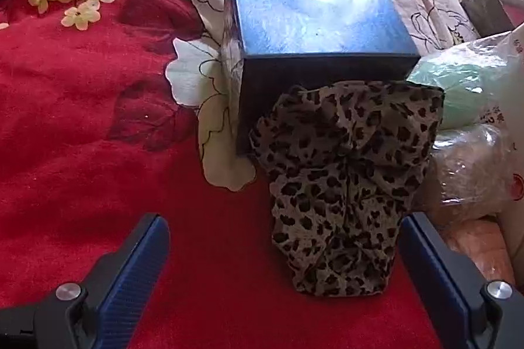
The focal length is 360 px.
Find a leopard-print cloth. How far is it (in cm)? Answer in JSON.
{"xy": [343, 152], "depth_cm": 15.2}
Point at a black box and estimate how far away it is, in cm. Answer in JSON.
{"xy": [311, 20], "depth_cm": 13.8}
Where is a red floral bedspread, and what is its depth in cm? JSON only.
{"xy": [28, 96], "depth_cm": 14.4}
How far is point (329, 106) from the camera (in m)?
0.13
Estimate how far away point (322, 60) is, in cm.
13.1
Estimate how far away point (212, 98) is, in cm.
18.6
